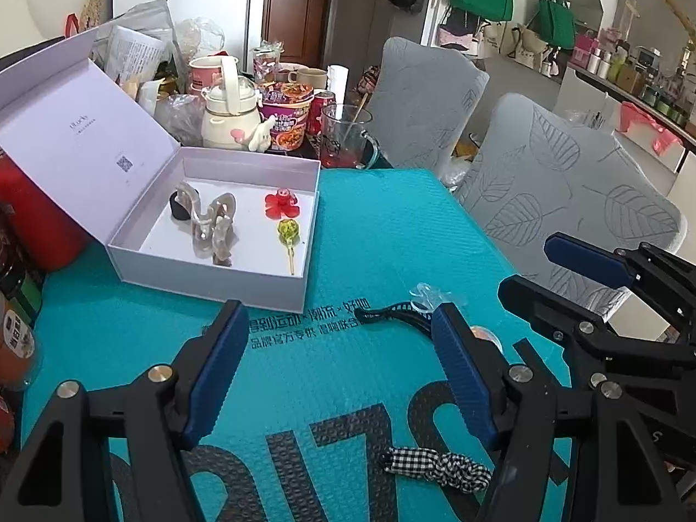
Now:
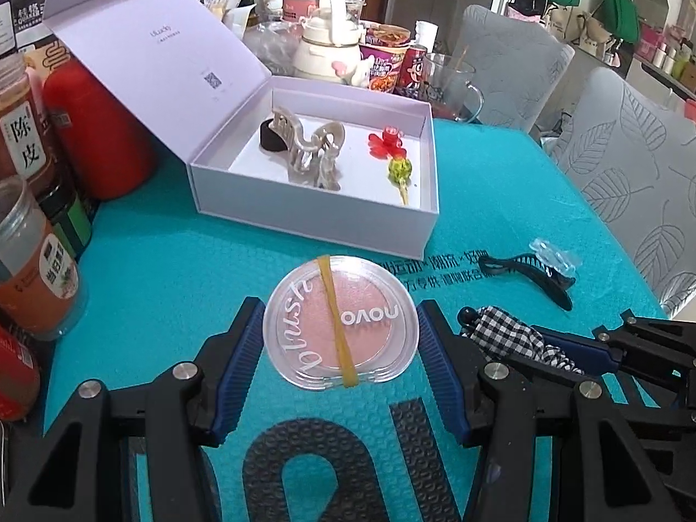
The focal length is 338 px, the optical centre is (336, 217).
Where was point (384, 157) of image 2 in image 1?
[278, 216]
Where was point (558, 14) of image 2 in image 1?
[491, 30]
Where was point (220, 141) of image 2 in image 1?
[135, 217]
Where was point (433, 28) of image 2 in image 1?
[344, 71]
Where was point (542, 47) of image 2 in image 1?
[458, 76]
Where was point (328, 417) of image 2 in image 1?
[217, 444]
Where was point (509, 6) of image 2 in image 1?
[441, 28]
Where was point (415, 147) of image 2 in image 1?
[309, 203]
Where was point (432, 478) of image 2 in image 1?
[303, 495]
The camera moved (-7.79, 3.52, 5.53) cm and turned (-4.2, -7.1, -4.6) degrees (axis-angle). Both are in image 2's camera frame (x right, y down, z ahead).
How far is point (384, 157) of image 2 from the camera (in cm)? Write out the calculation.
Same point in image 1: (278, 216)
Lens distortion: small
Without the rotation = (278, 216) rotated by (4.2, 7.1, 4.6) degrees = (322, 188)
Parallax in x = 322 - 384 = -62 px
Pixels from centre = 322 - 336 = -14 px
Depth = (focal length · move right - pixels from centre · move ahead) / parallax = (338 · (-7.79) - (-14) · 5.53) / (-62) = (-2633.02 - (-77.42)) / (-62) = -2555.6 / (-62) = 41.2 cm
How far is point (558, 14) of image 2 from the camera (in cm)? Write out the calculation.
Same point in image 1: (491, 30)
Lens distortion: too large to triangulate
Estimated depth ≈ 145.5 cm
